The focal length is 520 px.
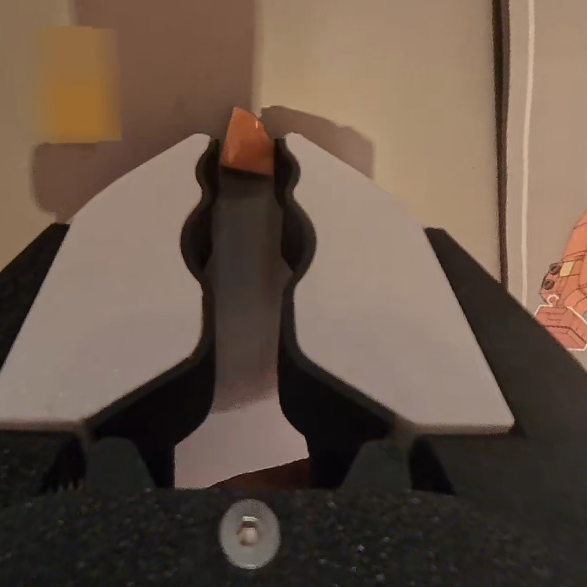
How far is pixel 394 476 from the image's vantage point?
65 millimetres

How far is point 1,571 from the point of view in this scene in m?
0.051

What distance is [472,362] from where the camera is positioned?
0.078 meters

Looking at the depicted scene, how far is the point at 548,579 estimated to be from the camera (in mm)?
56

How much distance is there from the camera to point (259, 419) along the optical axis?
18.0cm

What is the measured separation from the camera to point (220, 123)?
0.452 feet

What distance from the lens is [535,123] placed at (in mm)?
144

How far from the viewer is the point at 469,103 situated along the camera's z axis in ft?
0.473
